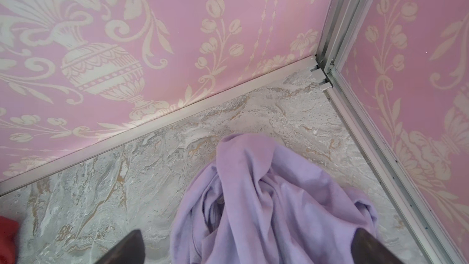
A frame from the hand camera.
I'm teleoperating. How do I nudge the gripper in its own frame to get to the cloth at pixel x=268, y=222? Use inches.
Right by 0.9 in / down by 3.0 in / forward by 2.8 in.
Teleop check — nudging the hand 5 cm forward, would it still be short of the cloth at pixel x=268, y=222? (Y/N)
Y.
